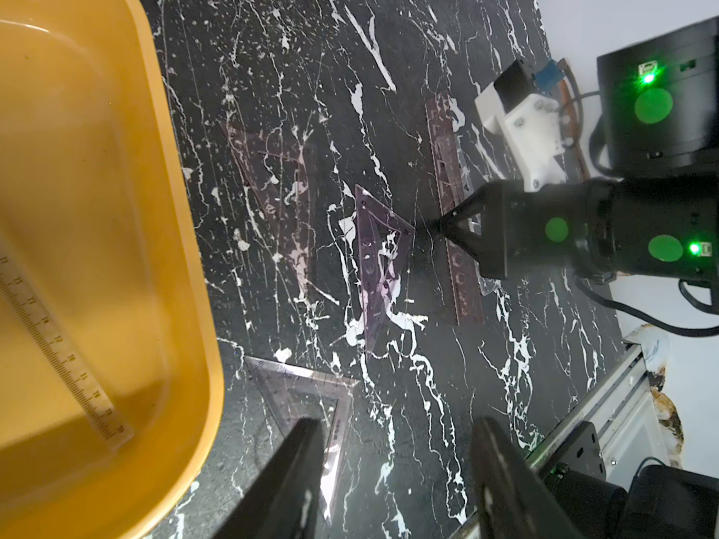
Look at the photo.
Q: Okay, so there's the purple set square at (x=382, y=261). Is the mustard-yellow storage box at (x=180, y=234) farther from the camera than that, or closer? Format: JSON
A: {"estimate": "closer"}
Q: For the mustard-yellow storage box at (x=180, y=234) to end up at the purple set square at (x=382, y=261), does it shift right or left? Format: JSON
A: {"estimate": "right"}
